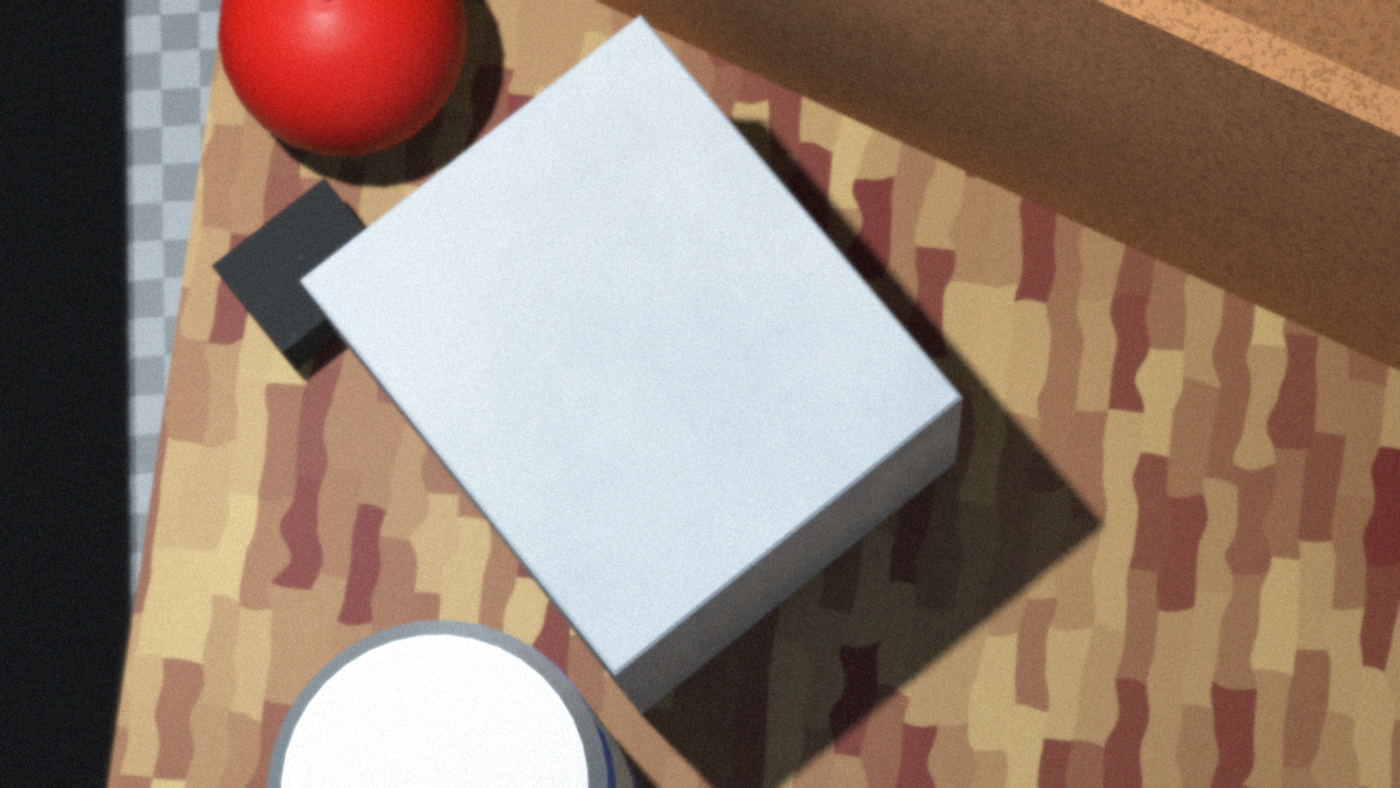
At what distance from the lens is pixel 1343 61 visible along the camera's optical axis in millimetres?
853

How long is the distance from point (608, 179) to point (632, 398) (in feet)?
0.170

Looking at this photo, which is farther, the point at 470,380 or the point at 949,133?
the point at 949,133

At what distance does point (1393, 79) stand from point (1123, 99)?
140mm

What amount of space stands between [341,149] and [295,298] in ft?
0.127

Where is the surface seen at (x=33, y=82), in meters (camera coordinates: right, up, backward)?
(-0.320, 0.150, -1.617)

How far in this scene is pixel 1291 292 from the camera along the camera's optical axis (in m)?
0.819

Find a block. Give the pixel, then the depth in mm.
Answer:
(281,267), 839 mm

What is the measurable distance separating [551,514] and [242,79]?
0.147 metres

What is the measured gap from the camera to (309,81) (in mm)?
816

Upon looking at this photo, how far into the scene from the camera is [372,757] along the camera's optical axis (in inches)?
28.46

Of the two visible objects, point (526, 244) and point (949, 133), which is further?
point (949, 133)

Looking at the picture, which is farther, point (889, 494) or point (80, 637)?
point (80, 637)

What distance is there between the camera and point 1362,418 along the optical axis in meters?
0.837

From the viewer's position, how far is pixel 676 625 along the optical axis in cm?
75.4

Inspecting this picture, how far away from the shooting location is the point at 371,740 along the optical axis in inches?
28.49

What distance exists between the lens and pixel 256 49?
819mm

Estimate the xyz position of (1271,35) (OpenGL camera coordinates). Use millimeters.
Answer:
(116, 73, -683)
